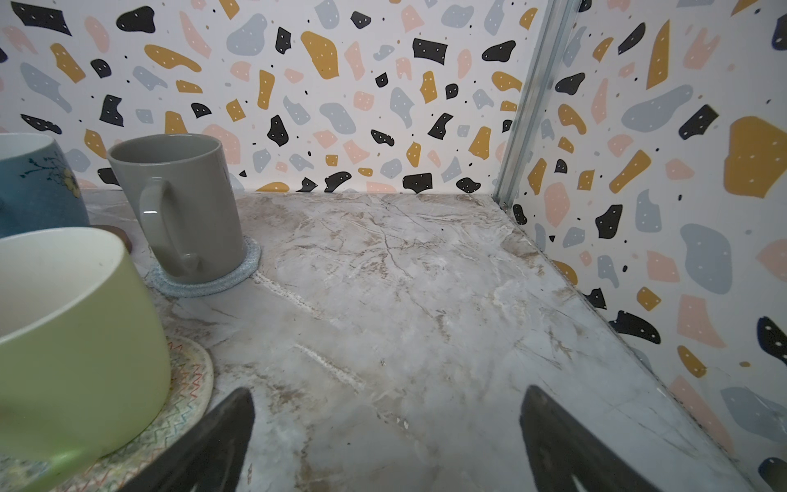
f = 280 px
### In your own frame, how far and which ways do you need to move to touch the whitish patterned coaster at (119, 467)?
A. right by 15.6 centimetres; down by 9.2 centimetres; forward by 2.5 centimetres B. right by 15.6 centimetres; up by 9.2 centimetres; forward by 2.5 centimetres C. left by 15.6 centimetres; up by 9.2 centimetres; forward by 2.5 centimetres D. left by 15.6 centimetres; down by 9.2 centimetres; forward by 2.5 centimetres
D.

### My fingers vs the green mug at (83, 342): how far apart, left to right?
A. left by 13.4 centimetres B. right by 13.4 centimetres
A.

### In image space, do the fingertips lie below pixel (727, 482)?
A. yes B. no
B.

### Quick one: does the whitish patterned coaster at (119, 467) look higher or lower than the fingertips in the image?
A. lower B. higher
A.

